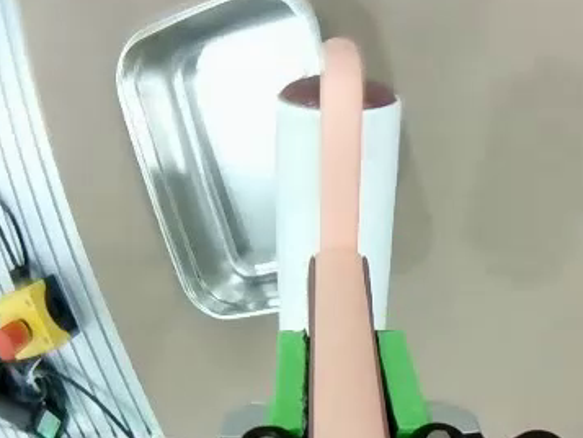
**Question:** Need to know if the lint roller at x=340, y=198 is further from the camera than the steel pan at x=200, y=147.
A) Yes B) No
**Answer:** B

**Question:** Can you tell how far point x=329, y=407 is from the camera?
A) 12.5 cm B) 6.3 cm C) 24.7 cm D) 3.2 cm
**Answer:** A

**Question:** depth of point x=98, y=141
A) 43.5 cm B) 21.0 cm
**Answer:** A

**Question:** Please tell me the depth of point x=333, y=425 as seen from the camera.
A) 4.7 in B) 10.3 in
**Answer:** A

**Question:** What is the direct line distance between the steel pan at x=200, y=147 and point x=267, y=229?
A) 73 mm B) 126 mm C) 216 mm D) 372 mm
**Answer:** A

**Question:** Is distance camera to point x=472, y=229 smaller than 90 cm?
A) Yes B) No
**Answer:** A

